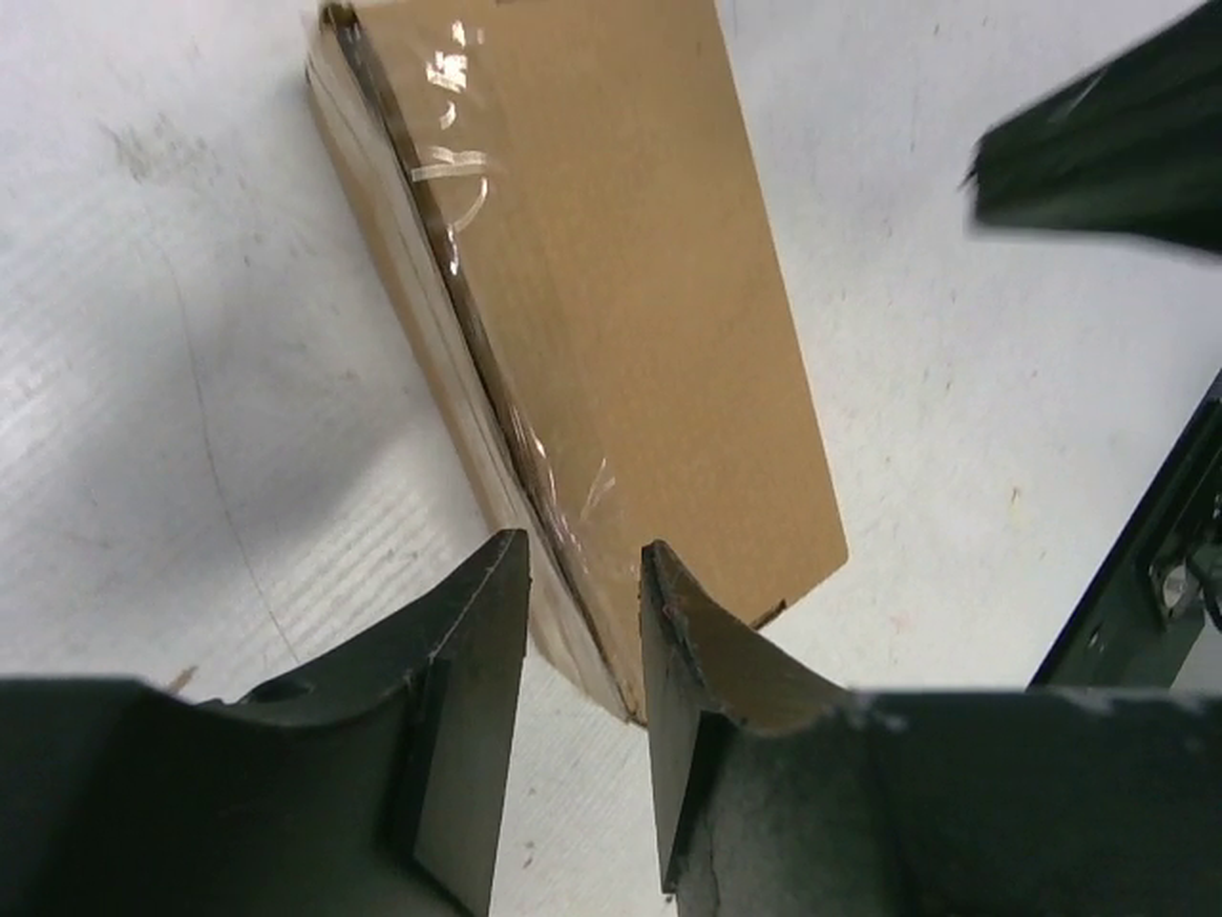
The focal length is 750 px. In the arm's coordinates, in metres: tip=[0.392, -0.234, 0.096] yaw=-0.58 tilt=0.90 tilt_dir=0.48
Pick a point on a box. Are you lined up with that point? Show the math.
Box: at (545, 167)
Going straight down, the gripper lands at: (443, 493)
Offset right in the image ≈ 0.007 m
Offset up in the image ≈ 0.081 m
Image right, in the arm's axes = (cos(yaw), sin(yaw)) = (cos(-0.58), sin(-0.58)) = (0.836, -0.548)
Image up, in the arm's axes = (-sin(yaw), cos(yaw)) = (0.548, 0.836)
Move = offset right · image right + offset up · image up = 0.007 · (0.836, -0.548) + 0.081 · (0.548, 0.836) = (0.050, 0.064) m
Target = tip + move = (0.392, -0.234) + (0.050, 0.064) = (0.442, -0.170) m
Length of the move = √(0.050² + 0.064²) = 0.081 m
Lined up (within 0.02 m)? 0.081 ≥ 0.02, so no
